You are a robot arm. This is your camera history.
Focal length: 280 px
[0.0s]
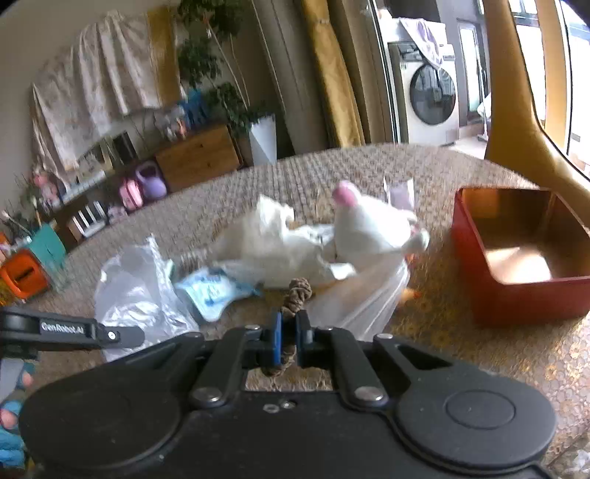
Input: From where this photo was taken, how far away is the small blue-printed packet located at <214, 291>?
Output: 326 millimetres
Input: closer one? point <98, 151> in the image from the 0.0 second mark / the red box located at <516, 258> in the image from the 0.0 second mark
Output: the red box located at <516, 258> in the image from the 0.0 second mark
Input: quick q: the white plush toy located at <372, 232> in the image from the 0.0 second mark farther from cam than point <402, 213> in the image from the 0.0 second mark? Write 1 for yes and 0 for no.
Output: 0
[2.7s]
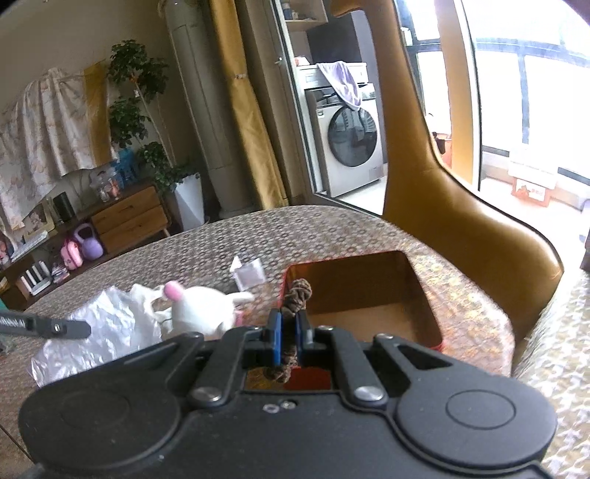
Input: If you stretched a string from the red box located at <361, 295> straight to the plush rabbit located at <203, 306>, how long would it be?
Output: 222 millimetres
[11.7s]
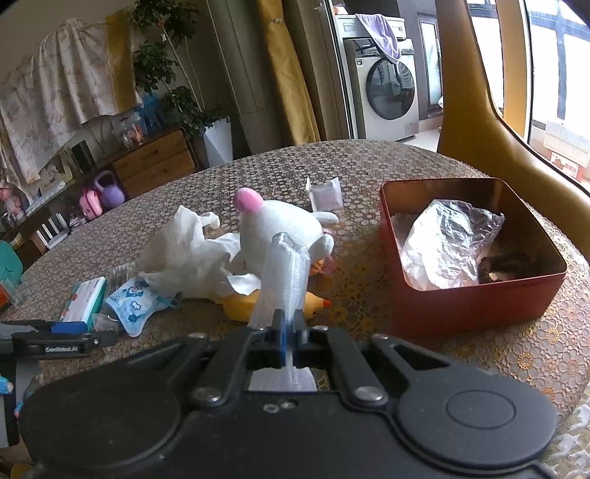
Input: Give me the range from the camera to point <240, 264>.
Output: 275 millimetres
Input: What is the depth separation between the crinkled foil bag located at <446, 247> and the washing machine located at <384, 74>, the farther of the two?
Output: 1190 millimetres
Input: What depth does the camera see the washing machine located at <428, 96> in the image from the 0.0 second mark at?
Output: 1438 millimetres
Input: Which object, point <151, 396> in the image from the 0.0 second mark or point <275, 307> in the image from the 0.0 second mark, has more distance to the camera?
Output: point <275, 307> in the image from the 0.0 second mark
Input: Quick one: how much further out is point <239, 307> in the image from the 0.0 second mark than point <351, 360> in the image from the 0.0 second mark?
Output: 251 millimetres
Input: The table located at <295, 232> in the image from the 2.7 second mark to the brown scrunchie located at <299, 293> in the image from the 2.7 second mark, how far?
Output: 451 millimetres
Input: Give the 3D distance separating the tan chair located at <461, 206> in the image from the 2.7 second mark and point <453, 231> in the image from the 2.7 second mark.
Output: 68 millimetres
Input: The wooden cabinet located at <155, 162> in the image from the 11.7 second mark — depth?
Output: 1473 millimetres
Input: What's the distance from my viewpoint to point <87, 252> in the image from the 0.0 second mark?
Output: 608 millimetres
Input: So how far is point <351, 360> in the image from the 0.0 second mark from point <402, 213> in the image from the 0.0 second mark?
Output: 292 millimetres
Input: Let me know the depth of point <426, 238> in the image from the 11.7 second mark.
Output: 234 millimetres
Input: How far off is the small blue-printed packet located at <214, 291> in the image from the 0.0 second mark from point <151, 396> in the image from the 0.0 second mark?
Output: 278 millimetres
